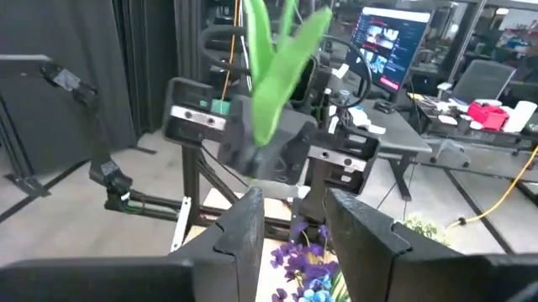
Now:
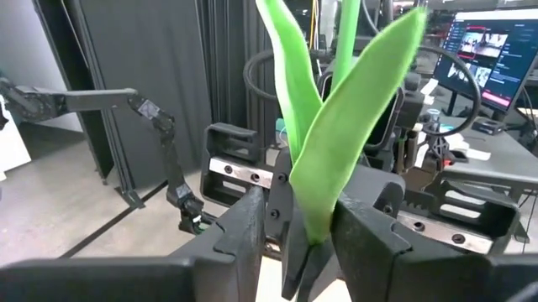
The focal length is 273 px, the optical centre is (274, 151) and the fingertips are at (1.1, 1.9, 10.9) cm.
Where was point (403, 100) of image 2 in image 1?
[318, 70]
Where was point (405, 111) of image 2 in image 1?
[319, 78]
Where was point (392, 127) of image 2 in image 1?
[310, 89]
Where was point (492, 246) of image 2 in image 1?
[366, 165]
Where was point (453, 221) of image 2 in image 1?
[346, 152]
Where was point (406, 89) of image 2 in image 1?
[321, 62]
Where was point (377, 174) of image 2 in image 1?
[298, 115]
